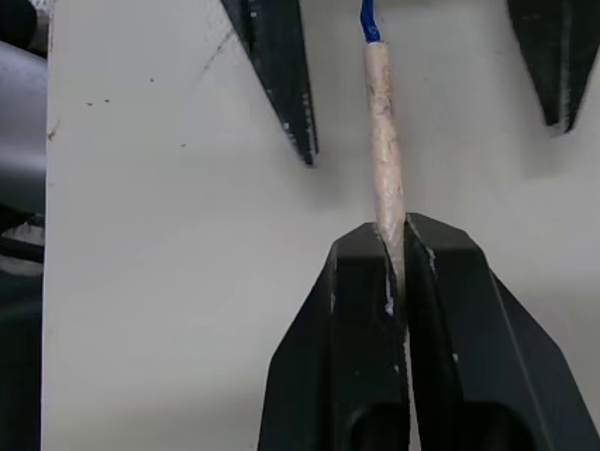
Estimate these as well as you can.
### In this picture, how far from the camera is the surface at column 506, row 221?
11.6 centimeters

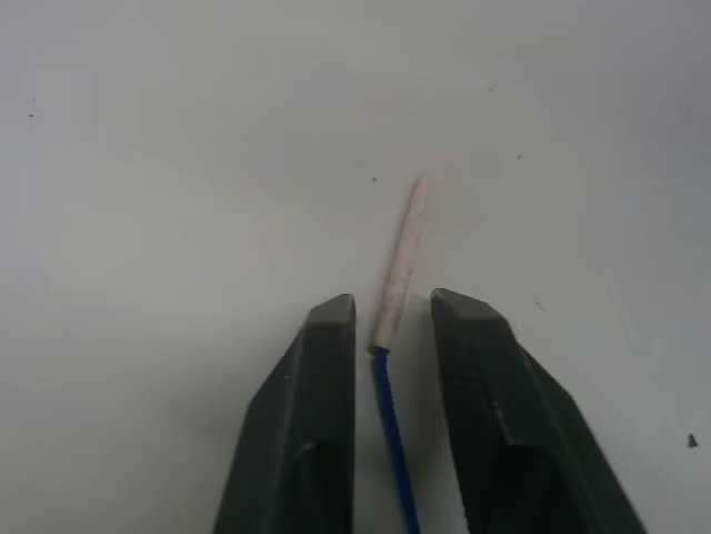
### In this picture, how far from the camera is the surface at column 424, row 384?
9.4 centimeters

